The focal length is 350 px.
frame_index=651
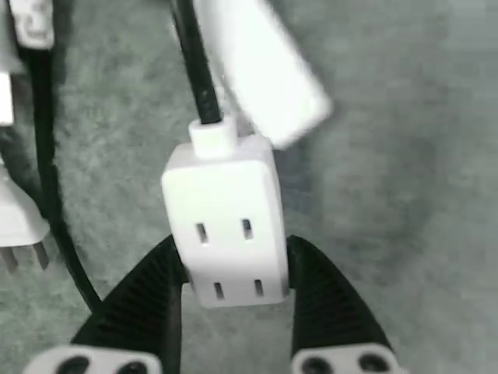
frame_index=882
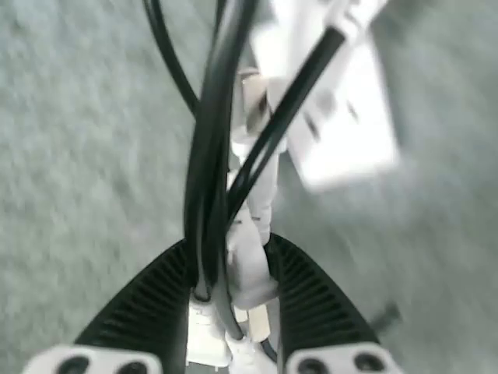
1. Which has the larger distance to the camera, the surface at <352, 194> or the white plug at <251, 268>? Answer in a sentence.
From the camera's viewpoint, the farther of the surface at <352, 194> and the white plug at <251, 268> is the surface at <352, 194>.
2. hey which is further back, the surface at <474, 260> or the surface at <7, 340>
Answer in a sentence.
Of the surface at <474, 260> and the surface at <7, 340>, the one with the larger depth is the surface at <7, 340>.
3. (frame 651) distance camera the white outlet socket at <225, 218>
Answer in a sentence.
The depth at the white outlet socket at <225, 218> is 10.3 centimetres.
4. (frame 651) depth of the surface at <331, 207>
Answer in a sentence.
The distance from the camera to the surface at <331, 207> comes out to 14.7 centimetres.
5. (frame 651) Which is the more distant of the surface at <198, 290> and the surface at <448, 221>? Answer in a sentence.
When the surface at <198, 290> and the surface at <448, 221> are compared by camera distance, the farther is the surface at <448, 221>.
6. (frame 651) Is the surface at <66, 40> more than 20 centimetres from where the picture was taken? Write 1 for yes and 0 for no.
0
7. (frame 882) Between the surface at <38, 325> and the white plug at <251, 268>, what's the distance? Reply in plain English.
Straight-line distance, the surface at <38, 325> to the white plug at <251, 268>: 14.4 centimetres.
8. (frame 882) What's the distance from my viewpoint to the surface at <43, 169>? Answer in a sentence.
The camera sees the surface at <43, 169> at a depth of 14.1 centimetres.
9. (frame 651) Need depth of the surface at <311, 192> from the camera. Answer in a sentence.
The z-distance from the camera to the surface at <311, 192> is 14.3 centimetres.
